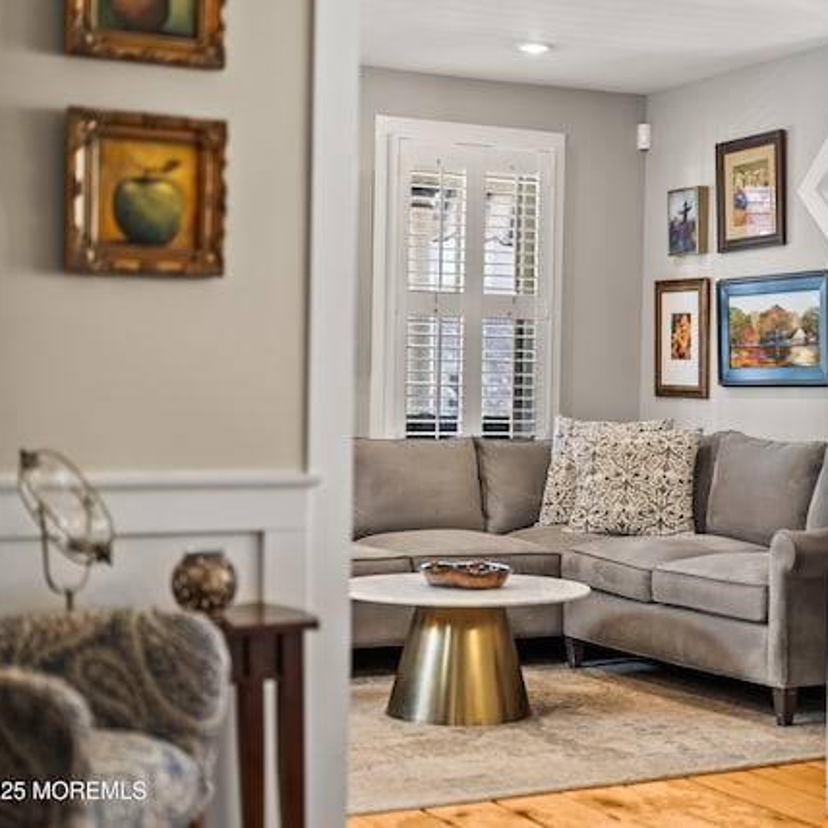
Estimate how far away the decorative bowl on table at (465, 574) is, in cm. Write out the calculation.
Endpoints: (420, 573), (511, 573)
Real span ≈ 29.8 cm
Span in the image = 511 - 420 = 91 px
Focal length ≈ 1640 px
Distance from the camera = focal length × real span / span in the image = 1640 × 29.8 / 91 = 537.1 cm
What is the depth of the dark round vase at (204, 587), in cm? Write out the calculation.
Endpoints: (170, 583), (237, 583)
Real span ≈ 12.7 cm
Span in the image = 237 - 170 = 67 px
Distance from the camera = focal length × real span / span in the image = 1640 × 12.7 / 67 = 310.9 cm
